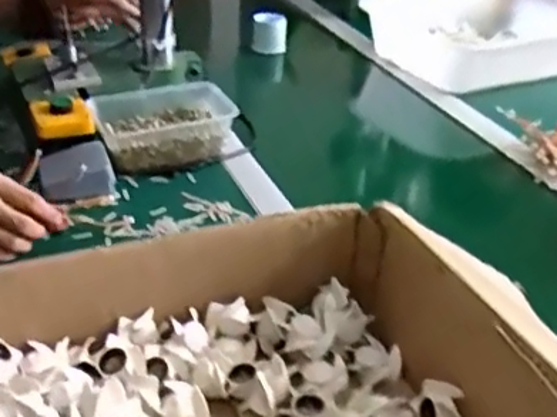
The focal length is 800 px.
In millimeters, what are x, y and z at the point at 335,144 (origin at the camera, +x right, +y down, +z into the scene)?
(125, -142, 1803)

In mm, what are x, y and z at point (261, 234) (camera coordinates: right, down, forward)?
(-14, 20, 635)

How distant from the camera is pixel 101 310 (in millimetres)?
610

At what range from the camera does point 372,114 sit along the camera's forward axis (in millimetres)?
1442

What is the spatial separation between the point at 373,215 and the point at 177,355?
19.6 centimetres

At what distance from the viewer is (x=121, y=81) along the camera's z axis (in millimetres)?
1095

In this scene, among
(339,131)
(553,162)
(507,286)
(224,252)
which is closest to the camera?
(224,252)

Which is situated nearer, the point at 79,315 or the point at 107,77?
the point at 79,315

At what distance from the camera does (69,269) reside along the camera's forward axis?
1.888 feet

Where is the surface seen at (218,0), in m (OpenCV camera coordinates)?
(-0.155, -0.533, 2.058)

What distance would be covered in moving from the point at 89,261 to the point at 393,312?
249 mm

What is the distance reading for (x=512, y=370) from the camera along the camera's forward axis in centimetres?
60.3

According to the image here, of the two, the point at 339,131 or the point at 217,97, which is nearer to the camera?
the point at 217,97

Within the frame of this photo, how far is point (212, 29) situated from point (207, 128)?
113.8cm

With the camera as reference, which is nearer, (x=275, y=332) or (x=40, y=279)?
(x=40, y=279)

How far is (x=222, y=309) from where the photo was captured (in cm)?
63.9

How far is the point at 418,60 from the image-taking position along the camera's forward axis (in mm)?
1479

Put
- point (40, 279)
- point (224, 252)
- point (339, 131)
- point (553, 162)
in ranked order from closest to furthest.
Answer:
point (40, 279) → point (224, 252) → point (553, 162) → point (339, 131)

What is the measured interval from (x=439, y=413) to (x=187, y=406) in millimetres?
178

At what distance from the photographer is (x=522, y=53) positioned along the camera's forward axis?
1.318m

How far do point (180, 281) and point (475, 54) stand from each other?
0.797 meters

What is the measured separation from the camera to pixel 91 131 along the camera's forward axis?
986 millimetres

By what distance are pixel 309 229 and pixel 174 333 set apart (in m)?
0.138
